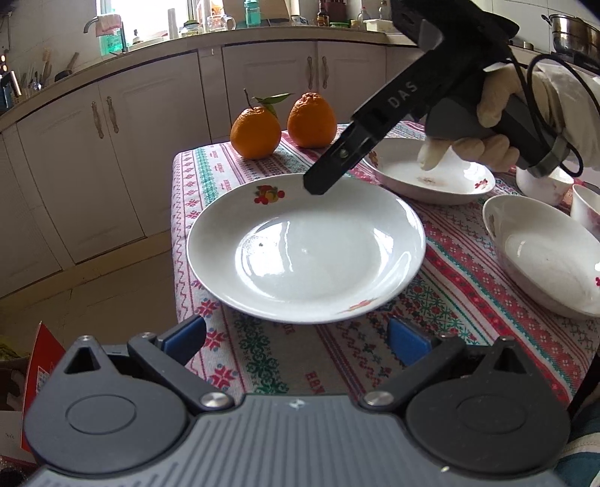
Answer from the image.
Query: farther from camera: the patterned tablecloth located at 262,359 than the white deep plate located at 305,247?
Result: No
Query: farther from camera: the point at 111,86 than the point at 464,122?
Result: Yes
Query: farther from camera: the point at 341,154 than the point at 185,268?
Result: No
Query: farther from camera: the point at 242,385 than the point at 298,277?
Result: No
